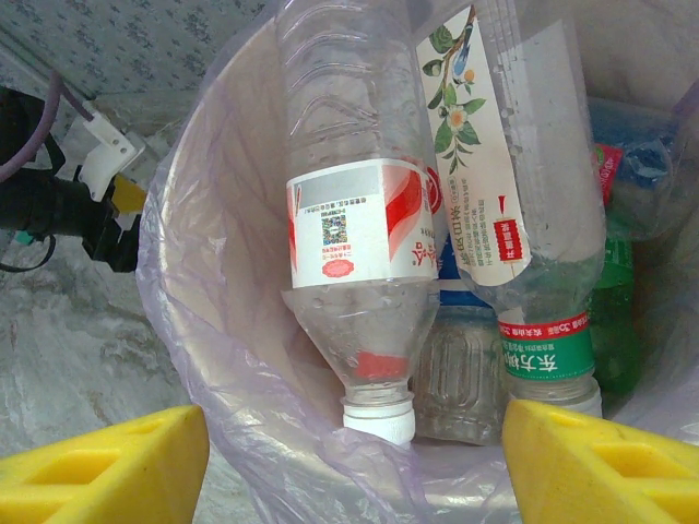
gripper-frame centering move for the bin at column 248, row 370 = 0.04 m to the left and 0.03 m down
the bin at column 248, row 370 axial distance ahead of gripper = 0.06 m
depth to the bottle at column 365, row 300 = 0.17 m
